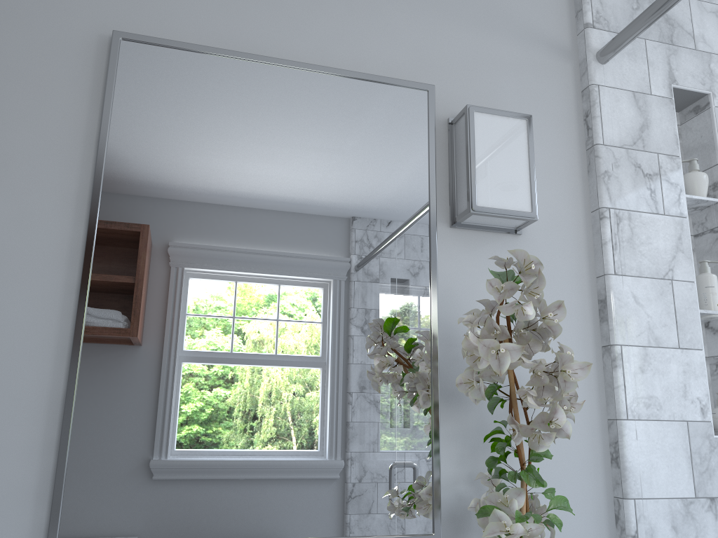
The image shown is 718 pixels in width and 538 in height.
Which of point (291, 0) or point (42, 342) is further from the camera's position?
point (291, 0)

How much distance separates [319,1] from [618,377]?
108cm

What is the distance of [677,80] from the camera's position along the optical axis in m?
4.98

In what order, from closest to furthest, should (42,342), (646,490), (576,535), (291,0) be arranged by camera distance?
1. (42,342)
2. (576,535)
3. (291,0)
4. (646,490)

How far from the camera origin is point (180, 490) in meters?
1.09

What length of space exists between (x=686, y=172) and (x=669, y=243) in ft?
2.20

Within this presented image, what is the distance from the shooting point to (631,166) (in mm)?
5002

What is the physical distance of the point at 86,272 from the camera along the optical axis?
1125 millimetres

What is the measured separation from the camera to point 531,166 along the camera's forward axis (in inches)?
53.9

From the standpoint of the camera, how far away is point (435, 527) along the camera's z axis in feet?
3.90

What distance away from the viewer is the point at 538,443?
1061mm

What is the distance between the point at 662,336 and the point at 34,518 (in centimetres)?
421

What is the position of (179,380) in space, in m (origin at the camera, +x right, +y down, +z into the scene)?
(-0.33, 0.20, 1.13)

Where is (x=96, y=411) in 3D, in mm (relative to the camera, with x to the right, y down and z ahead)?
(-456, 248, 1079)

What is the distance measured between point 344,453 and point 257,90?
0.76 m

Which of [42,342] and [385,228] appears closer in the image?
[42,342]

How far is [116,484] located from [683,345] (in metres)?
4.07

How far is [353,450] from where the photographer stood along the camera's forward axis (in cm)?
118

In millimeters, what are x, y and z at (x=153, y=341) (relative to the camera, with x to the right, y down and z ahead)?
(-374, 132, 1130)

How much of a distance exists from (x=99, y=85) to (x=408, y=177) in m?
0.66

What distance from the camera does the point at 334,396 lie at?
1198 millimetres

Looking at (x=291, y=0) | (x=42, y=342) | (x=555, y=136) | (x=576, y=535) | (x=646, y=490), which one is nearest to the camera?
(x=42, y=342)
